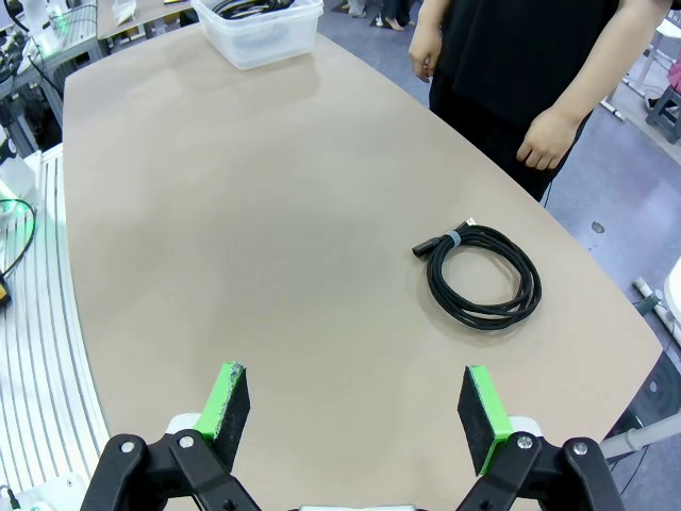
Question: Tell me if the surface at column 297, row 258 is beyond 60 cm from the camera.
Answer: Nope

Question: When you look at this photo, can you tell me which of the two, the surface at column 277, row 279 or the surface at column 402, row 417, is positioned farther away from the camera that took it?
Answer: Comparing the surface at column 402, row 417 and the surface at column 277, row 279, the more distant object is the surface at column 277, row 279.

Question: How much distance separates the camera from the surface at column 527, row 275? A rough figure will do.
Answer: The surface at column 527, row 275 sits 41 cm from the camera.

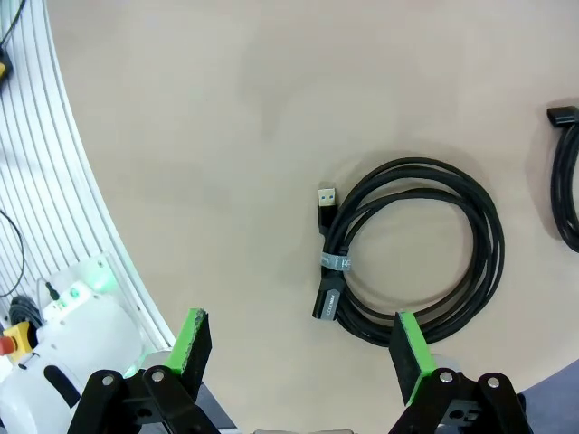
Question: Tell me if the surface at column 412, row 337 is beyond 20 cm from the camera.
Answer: Nope

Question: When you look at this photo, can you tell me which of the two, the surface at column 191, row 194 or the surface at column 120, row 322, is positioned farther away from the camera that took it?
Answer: Comparing the surface at column 120, row 322 and the surface at column 191, row 194, the more distant object is the surface at column 120, row 322.

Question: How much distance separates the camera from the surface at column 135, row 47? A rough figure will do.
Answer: The surface at column 135, row 47 sits 22 cm from the camera.

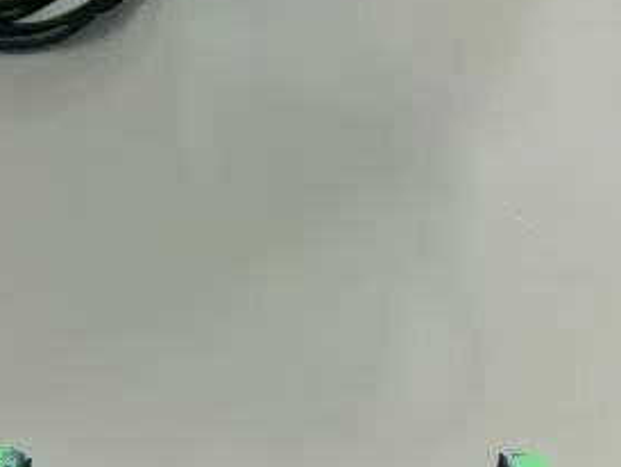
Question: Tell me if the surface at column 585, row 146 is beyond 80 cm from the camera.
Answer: Nope

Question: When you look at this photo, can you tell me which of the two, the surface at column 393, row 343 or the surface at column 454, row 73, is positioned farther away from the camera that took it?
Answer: Comparing the surface at column 454, row 73 and the surface at column 393, row 343, the more distant object is the surface at column 454, row 73.

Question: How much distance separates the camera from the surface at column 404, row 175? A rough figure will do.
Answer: The surface at column 404, row 175 sits 38 cm from the camera.

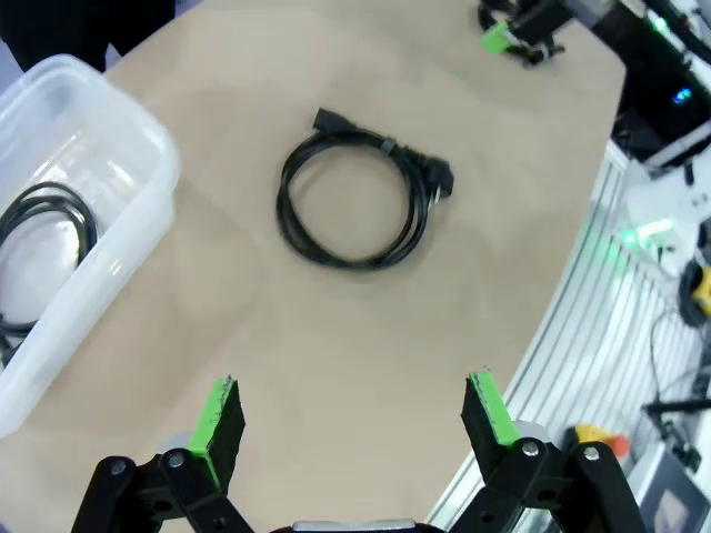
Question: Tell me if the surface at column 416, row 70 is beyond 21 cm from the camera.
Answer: Yep

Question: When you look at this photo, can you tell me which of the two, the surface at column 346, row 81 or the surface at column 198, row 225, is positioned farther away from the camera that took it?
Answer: Comparing the surface at column 198, row 225 and the surface at column 346, row 81, the more distant object is the surface at column 346, row 81.

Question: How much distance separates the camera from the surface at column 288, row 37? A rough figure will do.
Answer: The surface at column 288, row 37 sits 45 cm from the camera.

